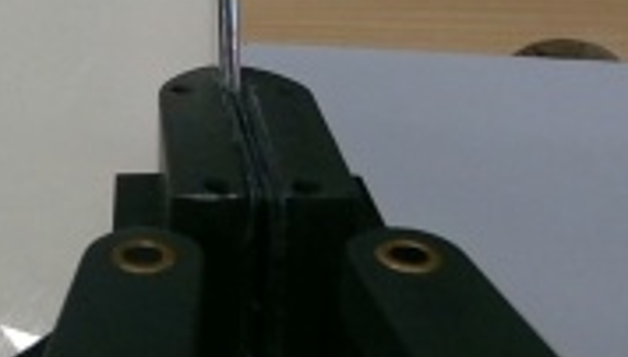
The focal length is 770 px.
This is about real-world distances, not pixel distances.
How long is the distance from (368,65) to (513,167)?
3.36 inches

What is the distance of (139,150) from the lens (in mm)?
139

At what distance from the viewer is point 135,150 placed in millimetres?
140

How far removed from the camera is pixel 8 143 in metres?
0.153

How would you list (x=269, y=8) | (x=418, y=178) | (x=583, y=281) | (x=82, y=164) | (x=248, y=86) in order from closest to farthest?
(x=248, y=86) < (x=82, y=164) < (x=583, y=281) < (x=418, y=178) < (x=269, y=8)

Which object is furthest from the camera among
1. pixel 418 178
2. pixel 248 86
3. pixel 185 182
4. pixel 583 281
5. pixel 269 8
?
pixel 269 8

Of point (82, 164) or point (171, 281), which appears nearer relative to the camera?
point (171, 281)

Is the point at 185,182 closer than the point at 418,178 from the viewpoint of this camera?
Yes

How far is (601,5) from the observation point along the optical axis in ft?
1.301

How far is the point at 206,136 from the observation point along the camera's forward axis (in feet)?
0.286

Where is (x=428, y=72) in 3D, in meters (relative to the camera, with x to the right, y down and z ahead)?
(0.050, -0.048, 0.356)

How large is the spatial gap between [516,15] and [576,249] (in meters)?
0.155

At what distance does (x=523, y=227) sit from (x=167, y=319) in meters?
0.250

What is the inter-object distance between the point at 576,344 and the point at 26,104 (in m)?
0.190

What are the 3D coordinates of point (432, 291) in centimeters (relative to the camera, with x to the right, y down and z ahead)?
(0.9, 0.9, 6.9)

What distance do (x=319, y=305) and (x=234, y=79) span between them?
1.39 inches

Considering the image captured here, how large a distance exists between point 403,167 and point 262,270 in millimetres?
245

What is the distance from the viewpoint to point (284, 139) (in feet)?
0.289

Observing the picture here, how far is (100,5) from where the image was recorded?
155 mm

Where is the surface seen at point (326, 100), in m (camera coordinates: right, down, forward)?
(0.005, -0.036, 0.354)

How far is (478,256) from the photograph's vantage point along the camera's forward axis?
29.1 cm

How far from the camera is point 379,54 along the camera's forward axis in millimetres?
368

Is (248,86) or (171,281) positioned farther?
(248,86)
